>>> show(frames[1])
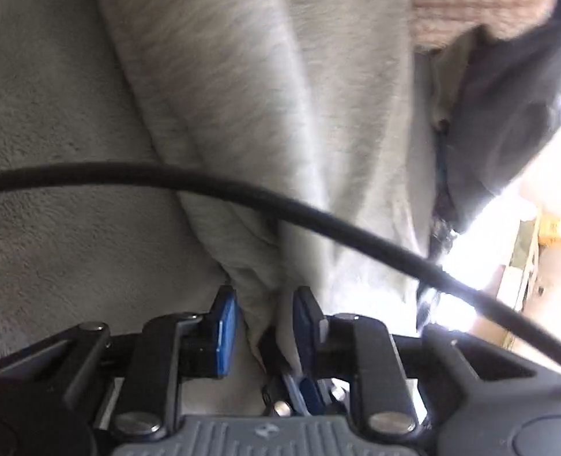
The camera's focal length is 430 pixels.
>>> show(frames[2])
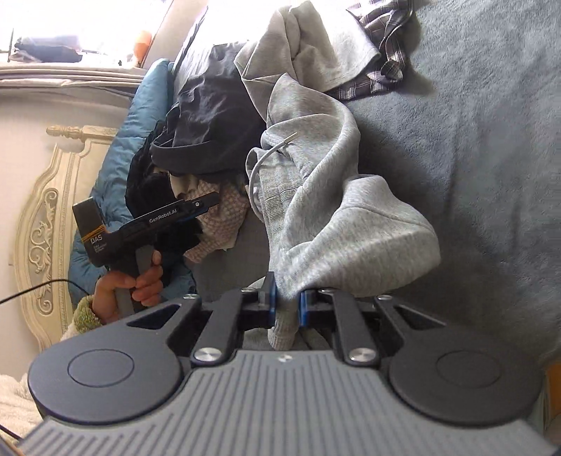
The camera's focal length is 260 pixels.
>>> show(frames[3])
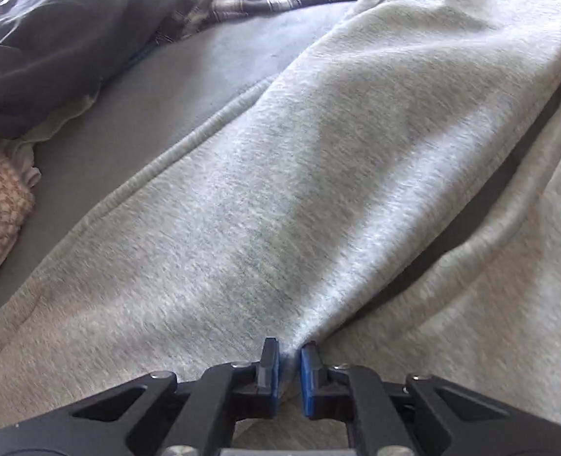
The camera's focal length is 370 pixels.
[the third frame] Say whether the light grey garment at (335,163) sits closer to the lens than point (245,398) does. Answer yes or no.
no
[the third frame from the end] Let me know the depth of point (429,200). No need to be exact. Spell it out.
four hundred forty-nine millimetres
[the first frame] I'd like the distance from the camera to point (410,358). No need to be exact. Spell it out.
ninety-one millimetres
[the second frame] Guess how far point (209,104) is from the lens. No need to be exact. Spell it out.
four hundred eighty-one millimetres
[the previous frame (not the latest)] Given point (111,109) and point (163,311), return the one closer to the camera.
point (163,311)
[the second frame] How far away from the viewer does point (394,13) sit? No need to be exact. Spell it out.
two hundred eighty-six millimetres
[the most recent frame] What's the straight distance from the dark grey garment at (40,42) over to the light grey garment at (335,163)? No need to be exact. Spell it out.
three hundred thirty-four millimetres
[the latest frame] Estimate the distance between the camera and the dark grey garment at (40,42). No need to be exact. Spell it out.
two hundred eighty-four millimetres
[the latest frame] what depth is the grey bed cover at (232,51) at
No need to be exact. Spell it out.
three hundred twenty-seven millimetres
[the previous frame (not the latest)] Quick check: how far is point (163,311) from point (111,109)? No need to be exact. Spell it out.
two thousand two hundred ninety-five millimetres
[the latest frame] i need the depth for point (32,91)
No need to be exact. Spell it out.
two hundred seventy-nine millimetres
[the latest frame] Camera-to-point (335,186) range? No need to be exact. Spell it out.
one hundred eighty-three millimetres
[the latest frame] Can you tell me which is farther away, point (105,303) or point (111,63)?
point (111,63)
